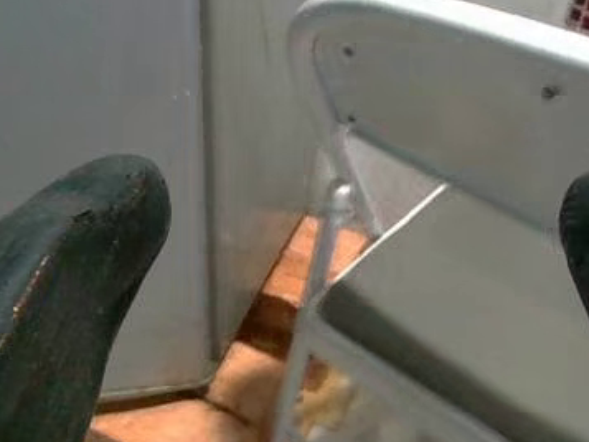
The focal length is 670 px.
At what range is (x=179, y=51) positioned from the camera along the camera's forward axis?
52.0cm

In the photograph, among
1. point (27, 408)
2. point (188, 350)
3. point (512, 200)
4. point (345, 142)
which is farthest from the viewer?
point (188, 350)

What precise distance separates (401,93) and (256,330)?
0.554 meters

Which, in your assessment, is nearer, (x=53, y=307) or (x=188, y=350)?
(x=53, y=307)

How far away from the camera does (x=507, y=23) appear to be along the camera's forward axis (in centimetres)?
29.6

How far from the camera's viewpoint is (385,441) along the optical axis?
3.103 ft

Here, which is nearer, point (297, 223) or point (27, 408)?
point (27, 408)

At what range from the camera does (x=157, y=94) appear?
21.02 inches

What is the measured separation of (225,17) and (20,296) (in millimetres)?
527

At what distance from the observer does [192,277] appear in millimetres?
685

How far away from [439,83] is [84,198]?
30.2 centimetres

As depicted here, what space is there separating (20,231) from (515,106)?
0.294m

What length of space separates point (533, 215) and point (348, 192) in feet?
0.749

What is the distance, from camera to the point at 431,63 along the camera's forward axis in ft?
1.132

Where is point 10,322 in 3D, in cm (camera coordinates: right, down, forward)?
(-2.6, 0.9, 6.3)

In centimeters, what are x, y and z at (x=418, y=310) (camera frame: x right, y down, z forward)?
(11.2, 8.0, 61.0)

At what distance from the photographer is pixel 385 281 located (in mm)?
643

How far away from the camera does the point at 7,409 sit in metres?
0.063

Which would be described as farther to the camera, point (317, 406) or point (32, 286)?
point (317, 406)

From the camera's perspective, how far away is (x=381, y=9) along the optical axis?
1.108 feet

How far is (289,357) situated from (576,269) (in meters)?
0.618

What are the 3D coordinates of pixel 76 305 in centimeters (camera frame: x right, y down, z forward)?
(-2.4, 0.9, 7.5)

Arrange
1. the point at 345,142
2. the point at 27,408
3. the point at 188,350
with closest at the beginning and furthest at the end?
the point at 27,408
the point at 345,142
the point at 188,350
